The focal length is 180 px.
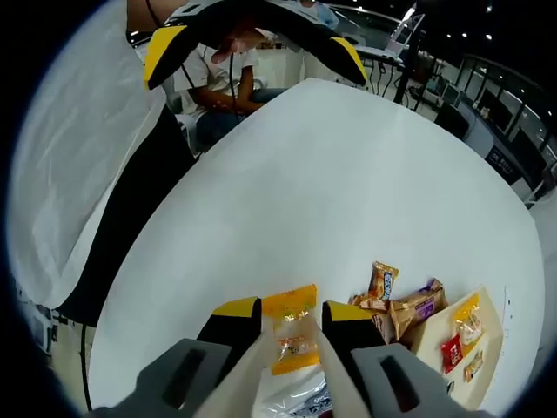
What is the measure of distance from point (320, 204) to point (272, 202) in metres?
0.053

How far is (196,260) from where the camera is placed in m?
0.164

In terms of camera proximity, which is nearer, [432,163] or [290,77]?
[432,163]

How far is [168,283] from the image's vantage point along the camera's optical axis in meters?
0.149

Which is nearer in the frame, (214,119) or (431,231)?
(431,231)

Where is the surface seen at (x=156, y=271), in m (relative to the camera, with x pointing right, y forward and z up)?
(-0.144, 0.153, -0.059)

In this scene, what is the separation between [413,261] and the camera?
16.6 centimetres

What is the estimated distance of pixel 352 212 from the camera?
0.649 ft

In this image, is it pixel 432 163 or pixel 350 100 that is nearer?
pixel 432 163

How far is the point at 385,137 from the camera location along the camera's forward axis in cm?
28.5

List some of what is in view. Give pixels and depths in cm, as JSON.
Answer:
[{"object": "orange snack packet", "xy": [293, 340], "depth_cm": 12.2}]

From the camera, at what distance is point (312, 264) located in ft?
0.546

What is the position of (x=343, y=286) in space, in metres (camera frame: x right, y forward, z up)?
(0.049, 0.156, -0.064)

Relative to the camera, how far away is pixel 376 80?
2.422 metres

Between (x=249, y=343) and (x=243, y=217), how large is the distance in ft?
0.476

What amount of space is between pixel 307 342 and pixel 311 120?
1.068 ft

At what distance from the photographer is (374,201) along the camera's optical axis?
0.676ft

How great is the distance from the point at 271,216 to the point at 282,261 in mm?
51
